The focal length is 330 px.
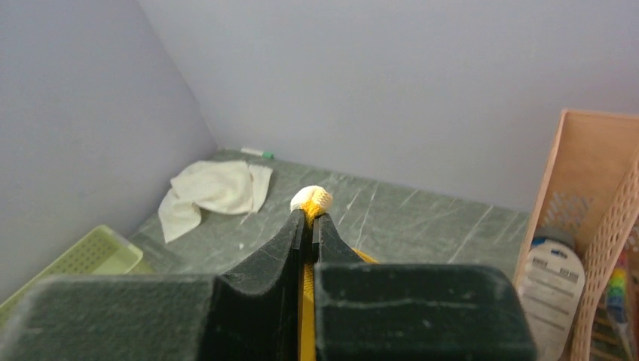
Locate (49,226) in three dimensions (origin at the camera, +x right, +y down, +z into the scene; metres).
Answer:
(-0.604, 0.103, 0.707)

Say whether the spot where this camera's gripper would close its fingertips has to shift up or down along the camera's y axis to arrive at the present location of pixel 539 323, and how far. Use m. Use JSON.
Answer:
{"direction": "down", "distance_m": 0.178}

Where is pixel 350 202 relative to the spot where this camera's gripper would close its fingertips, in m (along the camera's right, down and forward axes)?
(0.061, 0.034, 0.583)

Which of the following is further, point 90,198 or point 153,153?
point 153,153

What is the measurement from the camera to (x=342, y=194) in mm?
755

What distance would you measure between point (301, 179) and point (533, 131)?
0.51m

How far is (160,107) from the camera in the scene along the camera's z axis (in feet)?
2.85

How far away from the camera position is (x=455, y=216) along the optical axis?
25.15 inches

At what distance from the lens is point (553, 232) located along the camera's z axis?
1.624ft

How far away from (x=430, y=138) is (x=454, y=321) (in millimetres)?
614

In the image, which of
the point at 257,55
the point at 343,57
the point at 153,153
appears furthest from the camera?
the point at 153,153

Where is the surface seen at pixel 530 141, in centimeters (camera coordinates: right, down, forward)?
(32.7, -6.1, 51.6)

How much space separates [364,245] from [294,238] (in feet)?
1.82

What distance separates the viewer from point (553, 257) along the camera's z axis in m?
0.46

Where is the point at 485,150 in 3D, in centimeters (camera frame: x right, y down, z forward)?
(28.0, -5.1, 56.8)

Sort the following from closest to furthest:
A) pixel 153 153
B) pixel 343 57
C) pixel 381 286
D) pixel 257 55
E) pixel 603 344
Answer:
pixel 381 286 → pixel 603 344 → pixel 343 57 → pixel 257 55 → pixel 153 153

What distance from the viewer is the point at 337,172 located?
815mm

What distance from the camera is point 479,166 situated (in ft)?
1.96

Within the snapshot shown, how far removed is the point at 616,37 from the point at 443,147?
0.28 m

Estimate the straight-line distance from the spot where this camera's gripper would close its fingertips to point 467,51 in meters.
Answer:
0.44

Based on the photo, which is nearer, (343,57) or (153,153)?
(343,57)

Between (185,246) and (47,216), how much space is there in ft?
0.96

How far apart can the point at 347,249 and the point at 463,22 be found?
467 millimetres

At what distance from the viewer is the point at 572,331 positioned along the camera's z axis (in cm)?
44.3

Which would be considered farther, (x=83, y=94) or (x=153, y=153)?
(x=153, y=153)

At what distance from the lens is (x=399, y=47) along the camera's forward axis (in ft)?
1.71

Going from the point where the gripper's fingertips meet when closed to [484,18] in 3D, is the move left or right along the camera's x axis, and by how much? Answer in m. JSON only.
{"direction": "right", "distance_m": 0.219}
